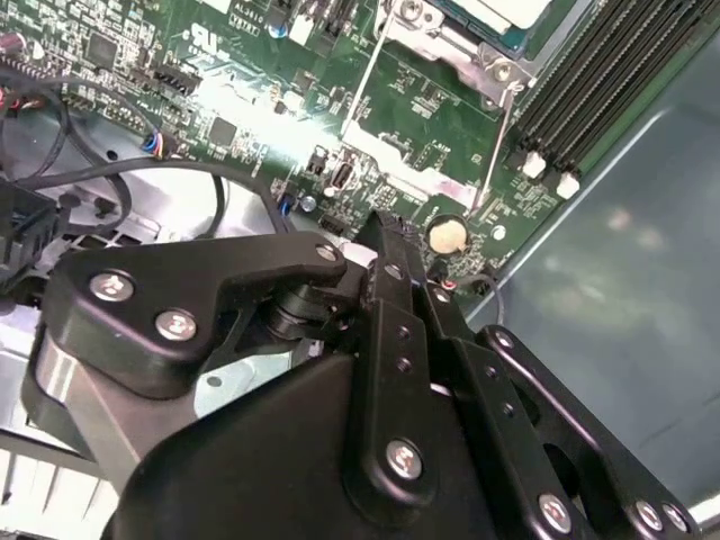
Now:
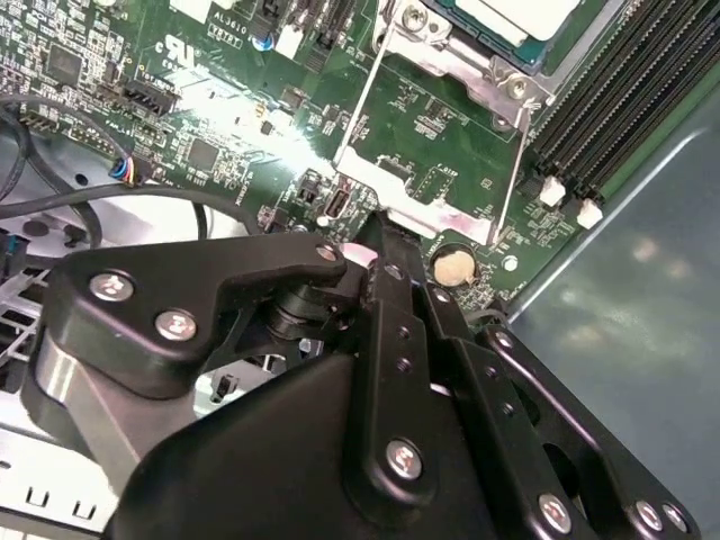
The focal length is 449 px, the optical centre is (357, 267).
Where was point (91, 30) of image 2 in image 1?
[126, 20]
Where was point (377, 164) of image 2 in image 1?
[378, 140]
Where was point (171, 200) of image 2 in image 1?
[194, 173]
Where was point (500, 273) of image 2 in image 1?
[489, 242]
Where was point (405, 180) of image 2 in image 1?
[403, 155]
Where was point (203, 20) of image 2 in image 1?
[225, 11]
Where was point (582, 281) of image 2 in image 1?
[563, 249]
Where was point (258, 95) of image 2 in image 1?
[272, 77]
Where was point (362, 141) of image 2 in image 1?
[365, 119]
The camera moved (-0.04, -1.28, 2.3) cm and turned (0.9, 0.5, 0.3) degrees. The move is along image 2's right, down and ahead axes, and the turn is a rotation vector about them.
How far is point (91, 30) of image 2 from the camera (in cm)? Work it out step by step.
Same point in image 1: (126, 20)
Lens distortion: small
Corrected for the turn = (126, 20) rotated by (-0.9, -0.5, -0.3) degrees = (122, 29)
Shift in x = 122 - 91 = 31 px
Pixels from centre = 122 - 357 = -235 px
Depth = (focal length * move right - pixels from centre * move ahead) / shift = (449 * (-0.04) - (-235) * 2.3) / 31 = (-17.96 - (-540.5)) / 31 = 522.54 / 31 = 16.9 cm
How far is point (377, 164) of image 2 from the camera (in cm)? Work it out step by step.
Same point in image 1: (378, 140)
Lens distortion: small
Corrected for the turn = (378, 140) rotated by (-0.9, -0.5, -0.3) degrees = (373, 148)
Shift in y = 148 - 164 = -16 px
Pixels from centre = 148 - 267 = -119 px
Depth = (focal length * move down - pixels from centre * move ahead) / shift = (449 * (-1.28) - (-119) * 2.3) / (-16) = (-574.72 - (-273.7)) / (-16) = -301.02 / (-16) = 18.8 cm
